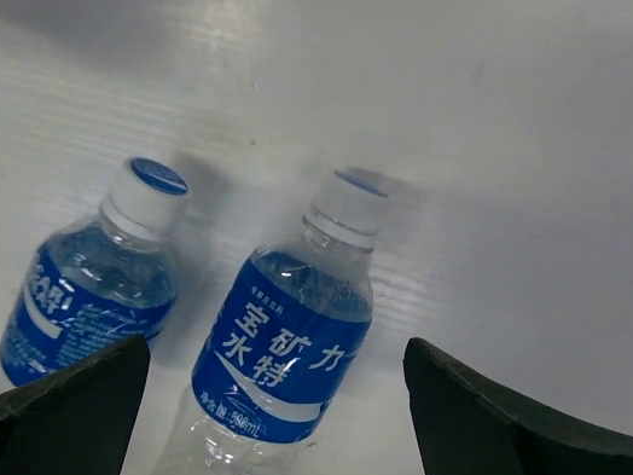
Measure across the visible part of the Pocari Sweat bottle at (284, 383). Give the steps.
Actual span ≈ 6.0 cm
Edge pixels: (205, 342), (327, 406)
Span in pixels = sqrt((327 - 205)^2 + (406 - 342)^2) = 138 px
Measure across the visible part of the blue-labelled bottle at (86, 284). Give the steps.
Actual span ≈ 5.8 cm
Edge pixels: (31, 263), (165, 315)
Span in pixels = sqrt((165 - 31)^2 + (315 - 263)^2) = 144 px
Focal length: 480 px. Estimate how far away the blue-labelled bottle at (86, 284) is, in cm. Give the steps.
Depth = focal length * actual span / span in pixels = 480 * 5.8 / 144 = 19.3 cm
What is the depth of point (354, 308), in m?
0.19
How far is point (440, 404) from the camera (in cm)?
11.3
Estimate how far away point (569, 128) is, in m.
0.19
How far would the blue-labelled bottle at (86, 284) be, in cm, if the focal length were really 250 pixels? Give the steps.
Depth = focal length * actual span / span in pixels = 250 * 5.8 / 144 = 10.1 cm
